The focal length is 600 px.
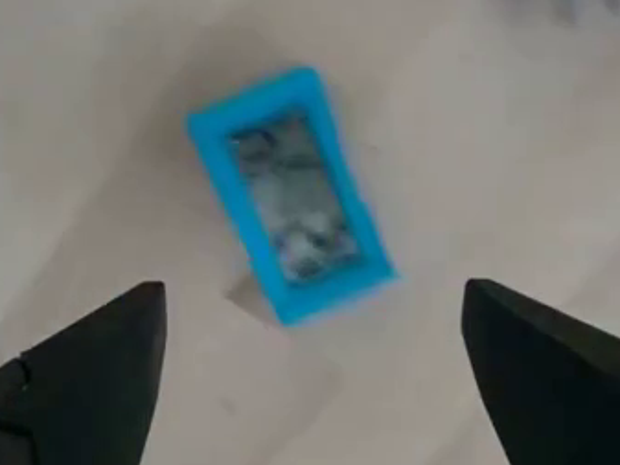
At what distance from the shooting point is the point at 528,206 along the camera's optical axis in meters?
0.189

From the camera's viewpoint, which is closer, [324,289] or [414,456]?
[324,289]

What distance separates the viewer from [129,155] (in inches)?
6.19

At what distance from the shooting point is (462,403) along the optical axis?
206mm

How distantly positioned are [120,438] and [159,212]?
90mm

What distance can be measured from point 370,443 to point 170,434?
0.217ft

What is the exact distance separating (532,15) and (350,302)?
0.321ft

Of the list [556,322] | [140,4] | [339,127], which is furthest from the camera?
[339,127]

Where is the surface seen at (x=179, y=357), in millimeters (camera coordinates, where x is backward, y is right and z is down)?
(-178, -39, 37)

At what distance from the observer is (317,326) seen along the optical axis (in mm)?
185

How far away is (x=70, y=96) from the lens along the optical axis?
0.491ft

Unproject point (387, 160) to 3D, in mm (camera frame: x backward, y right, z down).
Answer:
(-174, 22, -21)

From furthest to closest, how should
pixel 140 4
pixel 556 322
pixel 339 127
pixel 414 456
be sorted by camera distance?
pixel 414 456, pixel 339 127, pixel 140 4, pixel 556 322

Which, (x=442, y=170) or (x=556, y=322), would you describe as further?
(x=442, y=170)

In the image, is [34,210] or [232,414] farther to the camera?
[232,414]

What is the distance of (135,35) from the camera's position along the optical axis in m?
0.149

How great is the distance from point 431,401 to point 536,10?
125mm

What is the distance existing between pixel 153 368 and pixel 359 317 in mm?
100

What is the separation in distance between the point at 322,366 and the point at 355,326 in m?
0.017

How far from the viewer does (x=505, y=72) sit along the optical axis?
17.4 centimetres

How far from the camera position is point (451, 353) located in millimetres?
199

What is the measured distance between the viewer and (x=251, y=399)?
0.188 m

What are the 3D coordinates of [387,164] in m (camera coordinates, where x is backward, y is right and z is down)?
(-0.174, 0.022, -0.020)
